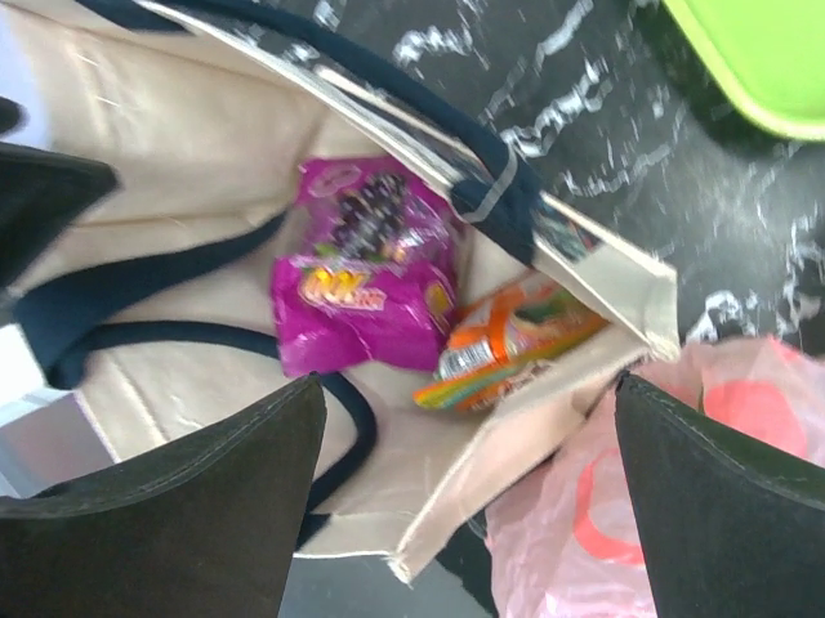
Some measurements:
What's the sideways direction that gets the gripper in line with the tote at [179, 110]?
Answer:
left
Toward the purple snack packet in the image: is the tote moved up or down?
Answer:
down
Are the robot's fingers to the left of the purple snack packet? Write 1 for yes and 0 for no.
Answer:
0
